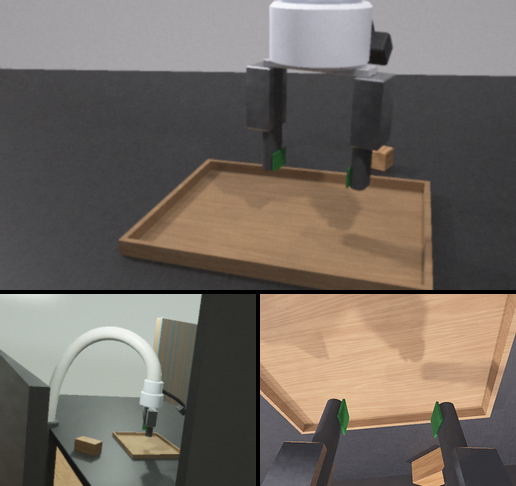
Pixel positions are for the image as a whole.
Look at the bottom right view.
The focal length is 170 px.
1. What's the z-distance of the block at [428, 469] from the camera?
29.2 centimetres.
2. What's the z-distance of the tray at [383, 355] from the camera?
16.7 centimetres.
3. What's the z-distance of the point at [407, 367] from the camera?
17.6 centimetres.
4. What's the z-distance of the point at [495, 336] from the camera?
14.9 centimetres.
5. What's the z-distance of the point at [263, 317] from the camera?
14.6 centimetres.
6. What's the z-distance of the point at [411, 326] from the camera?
14.6 centimetres.
